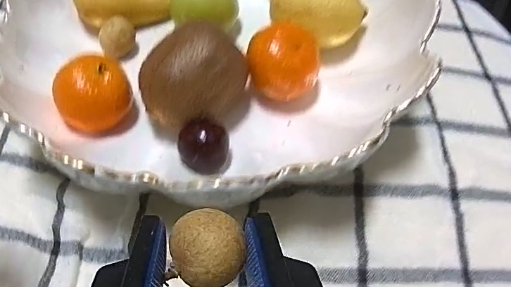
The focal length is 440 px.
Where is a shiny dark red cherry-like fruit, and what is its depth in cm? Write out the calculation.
Pixel: (203, 144)
Edge pixels: (177, 146), (229, 146)
Apparent size = 229 - 177 = 52 px
Real size ~ 2.7 cm
Distance from the camera = focal length * real size / apparent size = 440 * 2.7 / 52 = 22.8 cm
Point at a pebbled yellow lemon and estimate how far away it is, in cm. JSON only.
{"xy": [317, 10], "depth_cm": 25.8}
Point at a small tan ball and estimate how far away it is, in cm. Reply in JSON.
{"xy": [117, 35], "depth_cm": 28.9}
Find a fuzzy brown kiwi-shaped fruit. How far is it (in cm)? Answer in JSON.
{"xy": [193, 73], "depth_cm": 23.1}
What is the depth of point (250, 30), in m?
0.31
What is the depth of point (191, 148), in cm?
22.9
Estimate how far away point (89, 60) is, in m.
0.25
